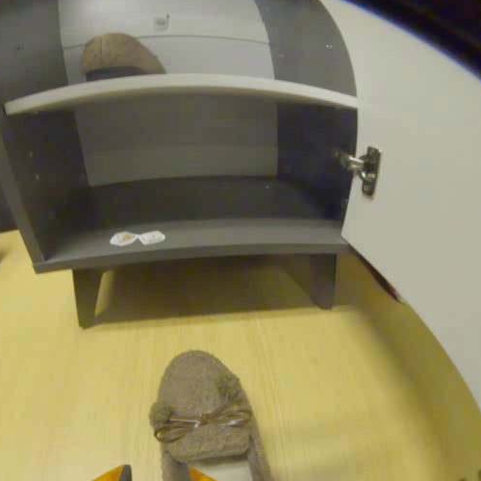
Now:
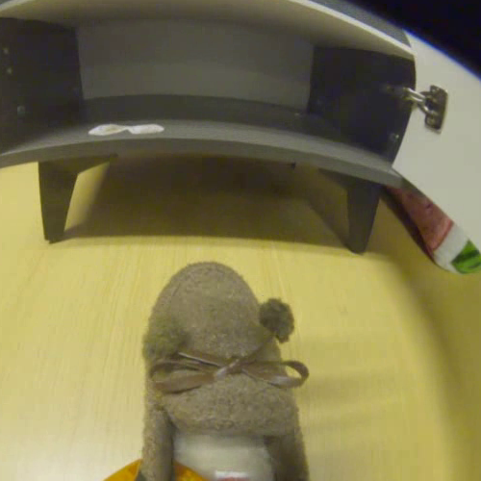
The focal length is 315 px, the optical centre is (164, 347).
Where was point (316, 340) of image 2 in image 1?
[293, 387]
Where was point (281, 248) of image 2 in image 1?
[264, 318]
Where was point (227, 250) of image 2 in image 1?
[221, 324]
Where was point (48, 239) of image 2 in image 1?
[82, 325]
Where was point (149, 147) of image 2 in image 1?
[158, 255]
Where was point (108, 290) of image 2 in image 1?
[135, 364]
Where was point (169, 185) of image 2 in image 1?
[171, 270]
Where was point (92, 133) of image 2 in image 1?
[112, 243]
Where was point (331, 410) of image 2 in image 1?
[310, 437]
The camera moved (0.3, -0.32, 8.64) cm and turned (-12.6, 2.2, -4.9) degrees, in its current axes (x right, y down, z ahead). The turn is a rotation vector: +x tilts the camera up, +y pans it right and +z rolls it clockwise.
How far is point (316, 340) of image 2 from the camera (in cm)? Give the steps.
In image 1: (293, 387)
Lens distortion: too large to triangulate
Estimated depth ≈ 22.0 cm
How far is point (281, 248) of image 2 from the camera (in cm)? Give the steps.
In image 1: (264, 318)
Lens distortion: too large to triangulate
Estimated depth ≈ 27.9 cm
